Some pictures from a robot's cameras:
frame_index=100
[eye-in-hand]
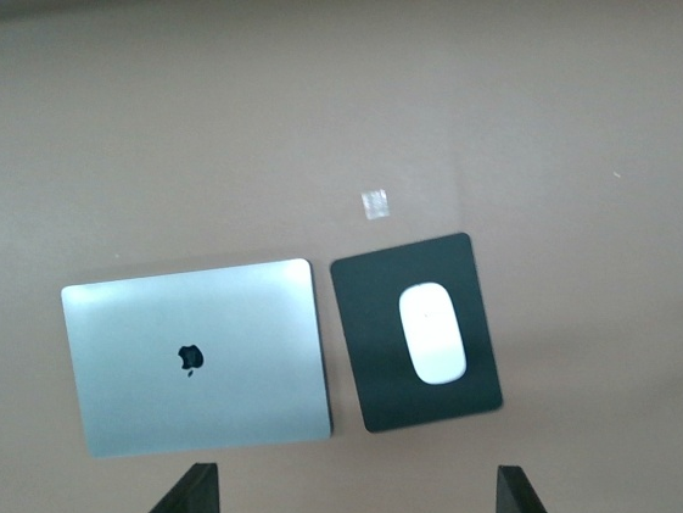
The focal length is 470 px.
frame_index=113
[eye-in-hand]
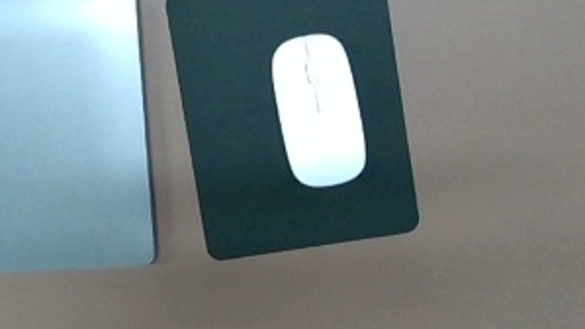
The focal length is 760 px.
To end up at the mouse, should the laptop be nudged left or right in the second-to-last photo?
right
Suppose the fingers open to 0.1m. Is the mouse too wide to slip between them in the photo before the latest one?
No
